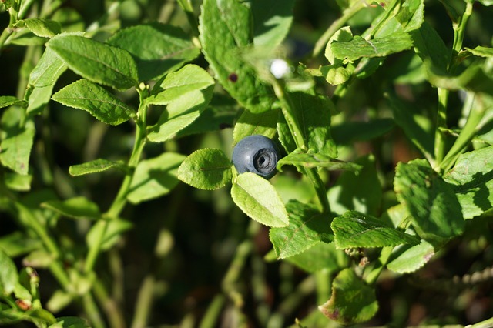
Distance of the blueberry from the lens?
16.3 centimetres
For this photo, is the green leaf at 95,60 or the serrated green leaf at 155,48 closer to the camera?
The green leaf
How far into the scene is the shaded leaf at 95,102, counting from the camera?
16.3 centimetres
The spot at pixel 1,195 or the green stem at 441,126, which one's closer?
The green stem at 441,126
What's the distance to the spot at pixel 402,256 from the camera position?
17.7 centimetres
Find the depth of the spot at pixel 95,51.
15.9 centimetres
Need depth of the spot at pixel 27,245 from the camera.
22.0 centimetres
